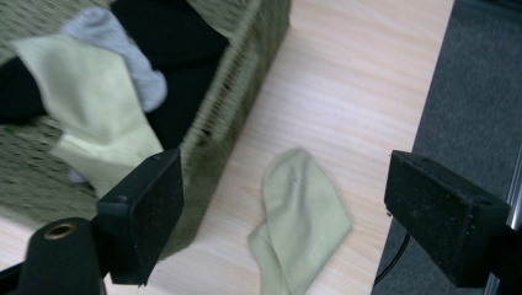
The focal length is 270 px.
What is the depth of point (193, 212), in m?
0.216
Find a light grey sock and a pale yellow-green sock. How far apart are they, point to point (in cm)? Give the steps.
Light grey sock: at (95, 27), depth ≈ 27.8 cm
Pale yellow-green sock: at (299, 236), depth ≈ 25.4 cm
Offset in the image plane ≈ 29.8 cm
Depth offset = 27.8 − 25.4 = 2.4 cm
Distance = √(offset in the image plane² + depth offset²) = √(29.8² + 2.4²) = 29.9 cm
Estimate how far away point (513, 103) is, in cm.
94.3
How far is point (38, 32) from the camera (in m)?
0.298
